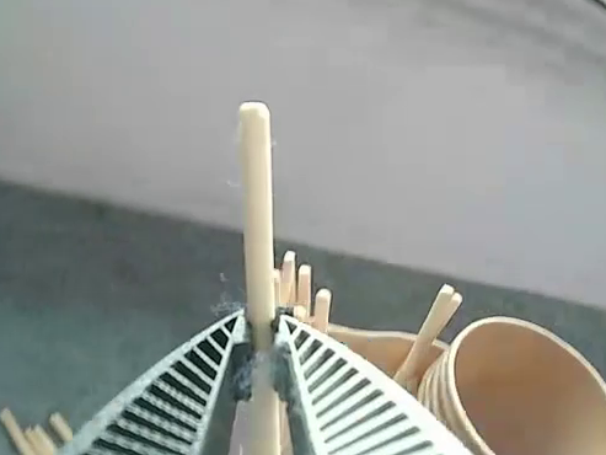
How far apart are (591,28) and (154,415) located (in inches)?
14.50

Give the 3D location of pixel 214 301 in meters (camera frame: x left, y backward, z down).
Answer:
(0.068, -0.424, 0.057)

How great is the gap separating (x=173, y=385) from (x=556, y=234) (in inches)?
19.31

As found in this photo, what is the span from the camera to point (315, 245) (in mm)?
507

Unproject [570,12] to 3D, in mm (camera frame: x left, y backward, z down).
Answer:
(-163, -347, -130)

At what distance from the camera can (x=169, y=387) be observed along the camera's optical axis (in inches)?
3.82

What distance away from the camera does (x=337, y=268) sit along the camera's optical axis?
1.638 feet

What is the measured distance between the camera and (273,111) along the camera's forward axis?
41.2 cm

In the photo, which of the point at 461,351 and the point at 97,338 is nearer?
the point at 461,351

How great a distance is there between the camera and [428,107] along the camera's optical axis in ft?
1.37

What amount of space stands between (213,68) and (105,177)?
0.427 ft

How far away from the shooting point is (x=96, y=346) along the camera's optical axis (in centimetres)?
36.3

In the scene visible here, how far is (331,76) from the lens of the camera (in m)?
0.40

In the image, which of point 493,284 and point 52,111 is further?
point 493,284

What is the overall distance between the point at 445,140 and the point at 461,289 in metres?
0.17

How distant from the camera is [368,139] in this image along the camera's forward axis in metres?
0.43

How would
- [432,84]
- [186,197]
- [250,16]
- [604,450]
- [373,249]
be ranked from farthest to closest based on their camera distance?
[373,249], [186,197], [432,84], [250,16], [604,450]

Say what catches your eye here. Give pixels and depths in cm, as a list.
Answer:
- single chopstick (255, 194): 11.1 cm
